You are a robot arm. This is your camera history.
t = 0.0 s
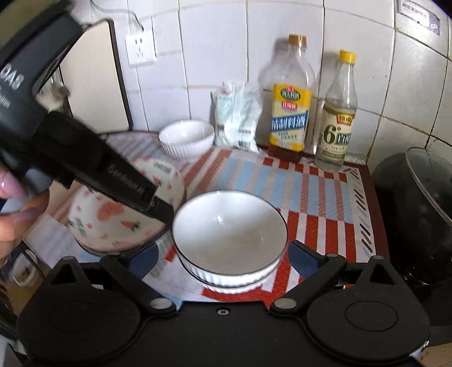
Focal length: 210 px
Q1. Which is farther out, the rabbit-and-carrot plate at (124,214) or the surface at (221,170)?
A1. the surface at (221,170)

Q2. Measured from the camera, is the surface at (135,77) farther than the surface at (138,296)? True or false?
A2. true

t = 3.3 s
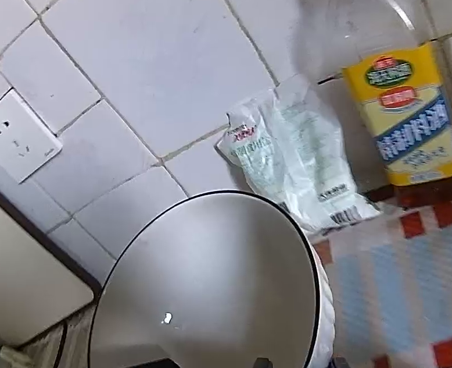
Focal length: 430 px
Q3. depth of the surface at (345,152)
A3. roughly 16 in

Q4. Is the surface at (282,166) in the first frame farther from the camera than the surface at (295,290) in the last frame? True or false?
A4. true

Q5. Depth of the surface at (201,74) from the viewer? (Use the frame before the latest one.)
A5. roughly 17 in

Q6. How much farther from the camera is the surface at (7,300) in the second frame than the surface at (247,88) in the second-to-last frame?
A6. 7 in

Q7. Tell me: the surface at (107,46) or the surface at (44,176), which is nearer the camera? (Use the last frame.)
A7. the surface at (107,46)

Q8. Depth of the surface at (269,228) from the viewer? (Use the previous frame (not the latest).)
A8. roughly 8 in

